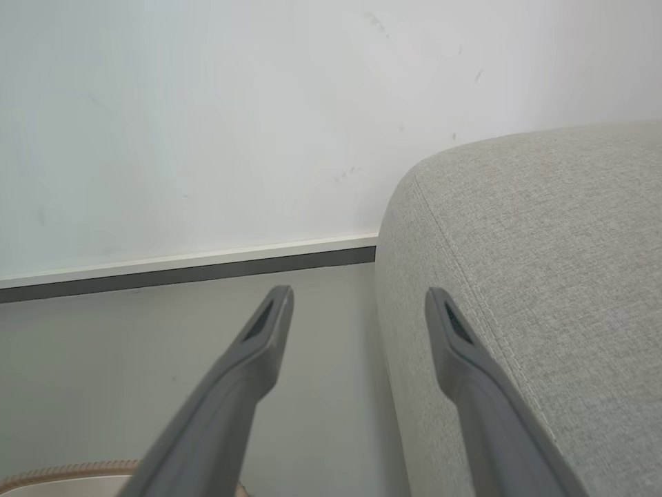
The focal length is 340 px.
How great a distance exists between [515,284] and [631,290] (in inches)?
2.13

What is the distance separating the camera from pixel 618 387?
121 millimetres

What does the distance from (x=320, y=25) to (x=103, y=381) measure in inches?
25.36

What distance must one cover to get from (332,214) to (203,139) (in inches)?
9.75

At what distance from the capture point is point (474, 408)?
6.6 centimetres

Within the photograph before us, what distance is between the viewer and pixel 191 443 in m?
0.06

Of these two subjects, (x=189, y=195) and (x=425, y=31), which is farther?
(x=189, y=195)

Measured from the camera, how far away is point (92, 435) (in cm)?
48.9

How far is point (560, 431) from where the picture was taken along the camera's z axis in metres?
0.12

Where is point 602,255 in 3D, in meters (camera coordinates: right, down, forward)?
(0.148, 0.003, 0.168)

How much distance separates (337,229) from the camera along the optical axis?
0.68 meters

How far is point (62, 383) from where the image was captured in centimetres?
57.0

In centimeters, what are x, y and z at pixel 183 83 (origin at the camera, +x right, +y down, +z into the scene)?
(-21.4, -23.9, 52.4)

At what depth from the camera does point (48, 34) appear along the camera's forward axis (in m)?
0.48

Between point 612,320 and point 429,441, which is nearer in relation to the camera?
point 612,320

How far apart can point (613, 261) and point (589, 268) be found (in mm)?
12

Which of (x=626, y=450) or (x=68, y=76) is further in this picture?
(x=68, y=76)
